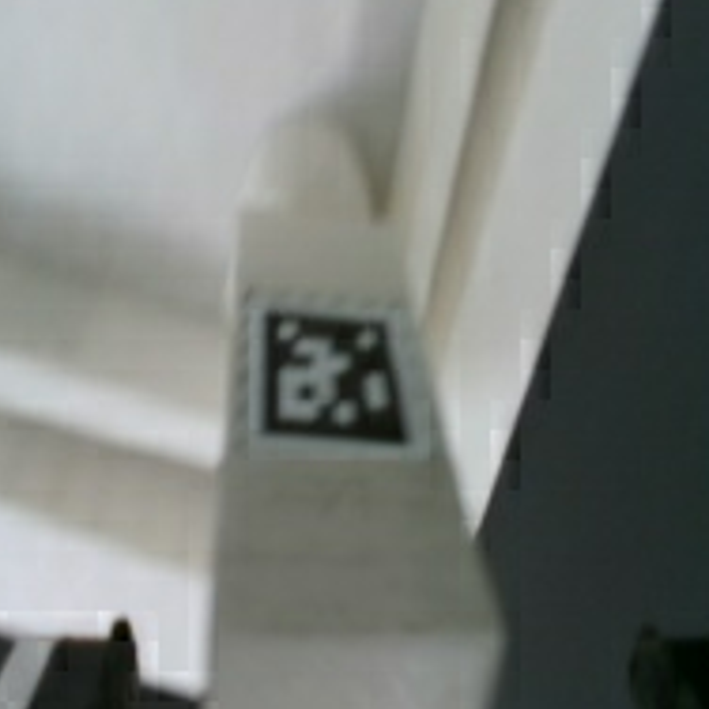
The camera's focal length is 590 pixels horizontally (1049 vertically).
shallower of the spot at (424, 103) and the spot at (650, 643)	spot at (650, 643)
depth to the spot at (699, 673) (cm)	7.7
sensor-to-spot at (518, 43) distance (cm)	11.7
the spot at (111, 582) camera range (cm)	14.0
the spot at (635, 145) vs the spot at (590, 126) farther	spot at (635, 145)
